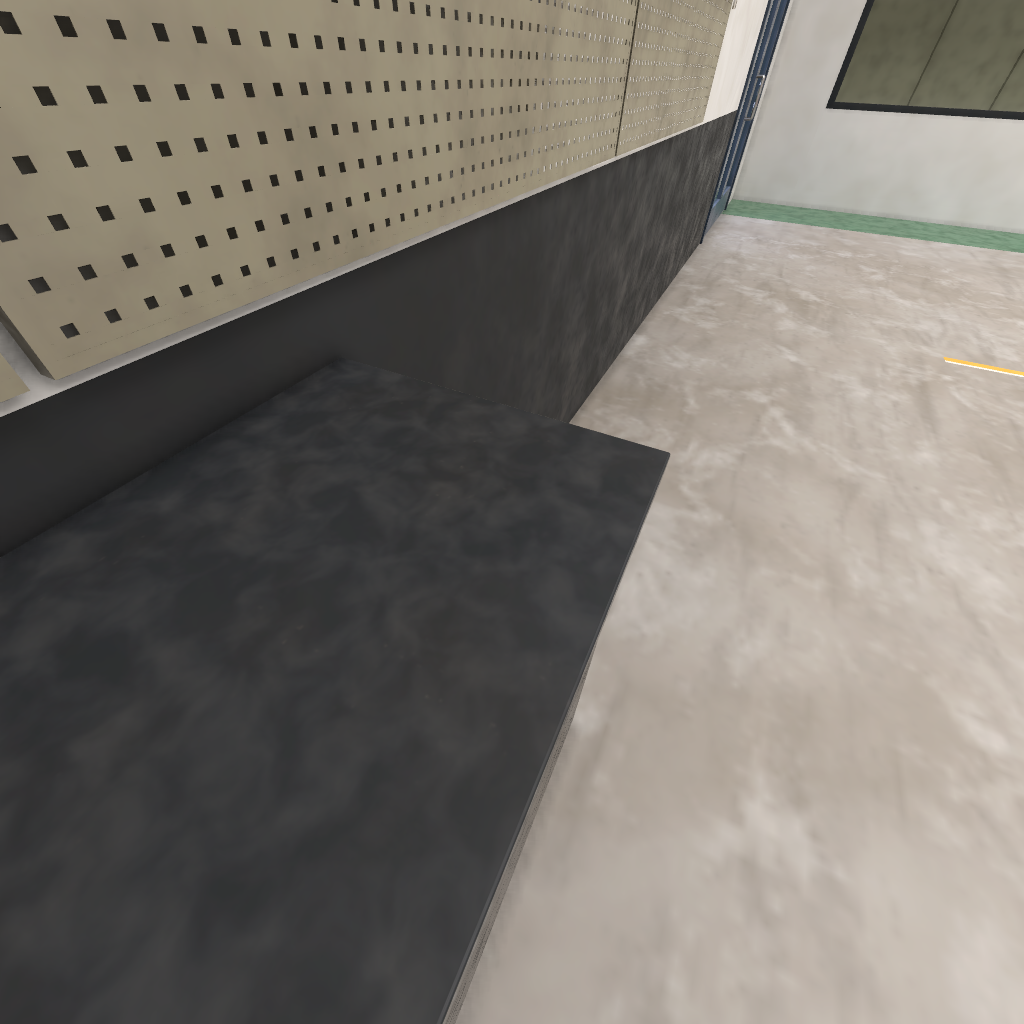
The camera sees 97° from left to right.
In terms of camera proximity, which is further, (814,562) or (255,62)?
(814,562)

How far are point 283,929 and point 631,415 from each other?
2.249m

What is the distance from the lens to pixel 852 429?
2.225 m

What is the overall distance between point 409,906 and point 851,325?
159.82 inches

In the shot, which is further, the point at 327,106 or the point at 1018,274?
the point at 1018,274

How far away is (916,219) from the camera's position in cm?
547.9

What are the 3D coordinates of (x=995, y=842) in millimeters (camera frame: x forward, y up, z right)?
(1035, -754, 1102)

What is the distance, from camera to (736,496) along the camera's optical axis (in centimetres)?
185.1

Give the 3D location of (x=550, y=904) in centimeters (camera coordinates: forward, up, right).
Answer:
(93.7, -81.1, 8.0)

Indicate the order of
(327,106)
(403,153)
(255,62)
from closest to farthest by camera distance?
1. (255,62)
2. (327,106)
3. (403,153)

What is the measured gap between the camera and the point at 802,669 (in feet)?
4.338

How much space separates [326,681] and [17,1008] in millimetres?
200

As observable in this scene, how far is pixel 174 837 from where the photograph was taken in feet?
0.912

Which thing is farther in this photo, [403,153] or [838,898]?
[838,898]

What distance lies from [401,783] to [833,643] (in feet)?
5.013

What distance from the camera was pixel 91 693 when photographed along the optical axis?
0.338 meters

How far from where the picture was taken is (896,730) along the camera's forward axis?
47.49 inches

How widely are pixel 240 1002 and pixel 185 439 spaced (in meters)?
0.530

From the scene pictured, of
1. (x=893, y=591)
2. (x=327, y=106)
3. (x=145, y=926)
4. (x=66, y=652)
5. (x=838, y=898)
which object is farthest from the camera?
(x=893, y=591)

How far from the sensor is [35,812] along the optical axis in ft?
0.935

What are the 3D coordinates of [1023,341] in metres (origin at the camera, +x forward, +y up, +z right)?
(3.036, 1.140, 3.421)

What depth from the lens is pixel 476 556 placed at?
0.442 meters

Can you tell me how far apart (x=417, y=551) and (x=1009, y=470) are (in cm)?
281.0
